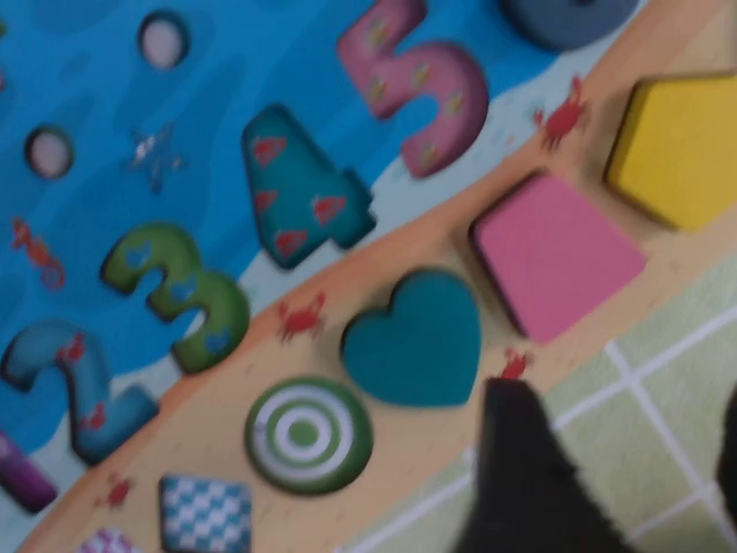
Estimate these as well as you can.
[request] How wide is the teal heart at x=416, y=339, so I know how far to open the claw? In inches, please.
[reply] 1.4
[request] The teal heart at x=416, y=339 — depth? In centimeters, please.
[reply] 18.0
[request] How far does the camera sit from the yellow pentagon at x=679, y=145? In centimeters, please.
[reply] 16.4
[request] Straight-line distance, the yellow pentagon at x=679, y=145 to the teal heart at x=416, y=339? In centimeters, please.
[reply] 7.8
